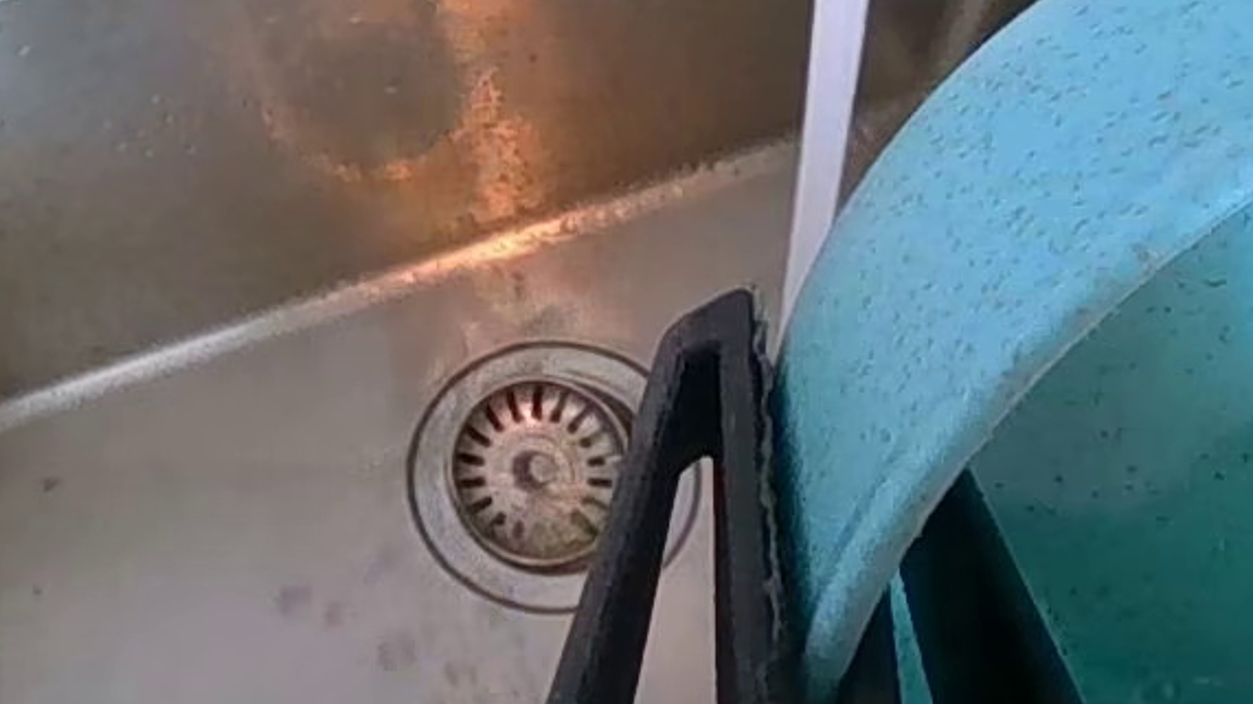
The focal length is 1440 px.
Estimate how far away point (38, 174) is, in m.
0.495
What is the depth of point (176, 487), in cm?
59.1
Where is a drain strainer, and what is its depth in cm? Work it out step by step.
Position in the image: (516, 461)
Edges: (476, 590), (553, 343)
Apparent size = √((553 - 476)² + (590 - 343)²) = 259 px
Actual size ≈ 11.4 cm
Distance = focal length × actual size / apparent size = 1440 × 11.4 / 259 = 63.4 cm
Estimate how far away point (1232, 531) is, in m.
0.176
